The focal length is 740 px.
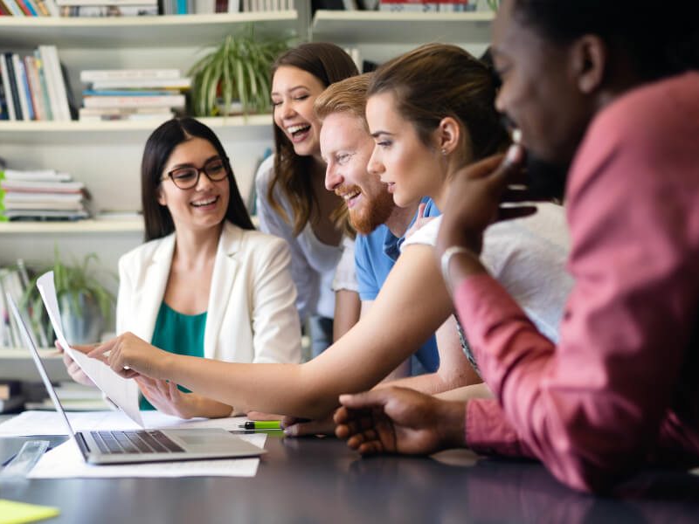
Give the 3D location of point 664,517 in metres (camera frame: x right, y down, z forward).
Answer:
(0.29, 0.23, 0.67)

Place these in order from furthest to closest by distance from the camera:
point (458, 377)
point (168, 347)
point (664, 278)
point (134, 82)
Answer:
point (134, 82) → point (168, 347) → point (458, 377) → point (664, 278)

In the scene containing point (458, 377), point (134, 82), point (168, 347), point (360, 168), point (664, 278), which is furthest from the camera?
point (134, 82)

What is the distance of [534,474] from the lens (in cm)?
85

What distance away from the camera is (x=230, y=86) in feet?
9.54

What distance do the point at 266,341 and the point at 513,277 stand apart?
3.70ft

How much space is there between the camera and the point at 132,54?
330 centimetres

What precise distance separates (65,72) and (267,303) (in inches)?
65.0

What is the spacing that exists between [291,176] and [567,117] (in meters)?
1.70

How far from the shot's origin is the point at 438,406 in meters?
0.97

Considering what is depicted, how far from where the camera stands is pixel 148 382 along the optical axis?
55.4 inches

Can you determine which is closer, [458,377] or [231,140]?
[458,377]

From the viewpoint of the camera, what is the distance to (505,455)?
93 cm

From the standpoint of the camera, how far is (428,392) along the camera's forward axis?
1354 millimetres

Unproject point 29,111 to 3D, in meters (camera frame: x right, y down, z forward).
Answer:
(-1.32, -0.62, 3.06)

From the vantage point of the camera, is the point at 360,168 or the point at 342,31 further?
the point at 342,31

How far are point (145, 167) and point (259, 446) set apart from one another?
1.43 meters

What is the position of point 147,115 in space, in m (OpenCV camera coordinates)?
(-0.81, -0.59, 2.99)

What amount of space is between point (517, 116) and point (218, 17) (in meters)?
2.44

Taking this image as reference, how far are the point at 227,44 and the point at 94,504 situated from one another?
2447 mm

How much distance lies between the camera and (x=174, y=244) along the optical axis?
2341 millimetres

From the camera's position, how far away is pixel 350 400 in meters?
0.98
